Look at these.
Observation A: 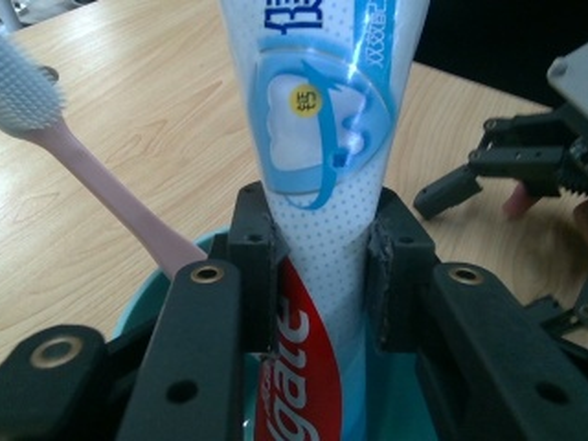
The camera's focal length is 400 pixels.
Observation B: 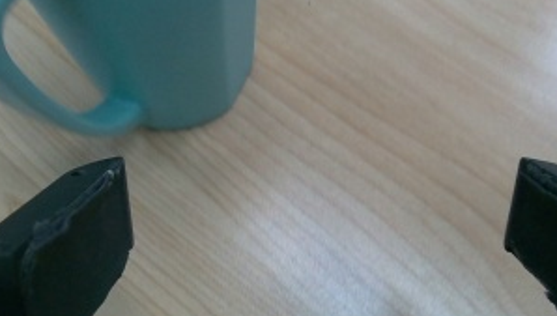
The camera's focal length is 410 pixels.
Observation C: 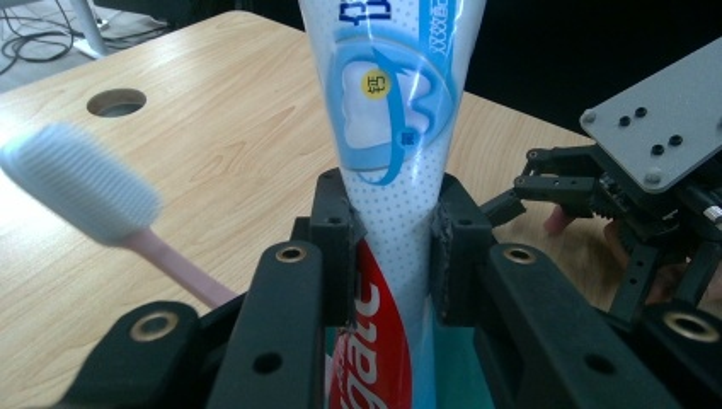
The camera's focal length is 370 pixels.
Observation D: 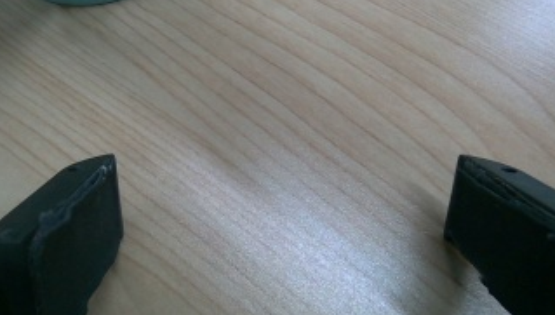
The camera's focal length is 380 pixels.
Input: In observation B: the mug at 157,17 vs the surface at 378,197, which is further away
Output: Probably the surface at 378,197.
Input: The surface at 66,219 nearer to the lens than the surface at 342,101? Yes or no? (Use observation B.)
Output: yes
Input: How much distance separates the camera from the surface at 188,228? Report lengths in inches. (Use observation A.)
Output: Its depth is about 9.6 inches.
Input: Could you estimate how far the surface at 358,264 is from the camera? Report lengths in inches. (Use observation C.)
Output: That's 3.6 inches.
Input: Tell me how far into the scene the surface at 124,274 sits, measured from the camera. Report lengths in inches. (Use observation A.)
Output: I'd say 8.6 inches.
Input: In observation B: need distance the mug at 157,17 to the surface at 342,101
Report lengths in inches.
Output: My estimate is 3.7 inches.
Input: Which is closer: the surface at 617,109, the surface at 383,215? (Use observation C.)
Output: That's the surface at 383,215.
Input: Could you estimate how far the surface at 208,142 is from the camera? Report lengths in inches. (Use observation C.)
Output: The depth is 12.6 inches.
